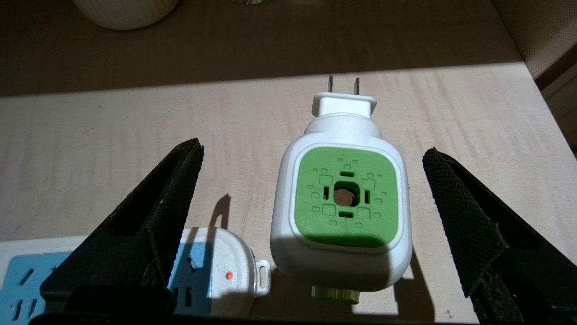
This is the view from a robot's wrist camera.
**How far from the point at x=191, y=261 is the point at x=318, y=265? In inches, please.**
3 in.

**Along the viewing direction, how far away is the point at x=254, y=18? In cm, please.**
26 cm.

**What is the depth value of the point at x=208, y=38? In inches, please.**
10 in.

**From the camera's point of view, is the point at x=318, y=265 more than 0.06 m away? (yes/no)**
Yes.

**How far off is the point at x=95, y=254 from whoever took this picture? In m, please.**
0.06 m.

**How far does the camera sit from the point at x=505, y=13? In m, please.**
0.25 m.

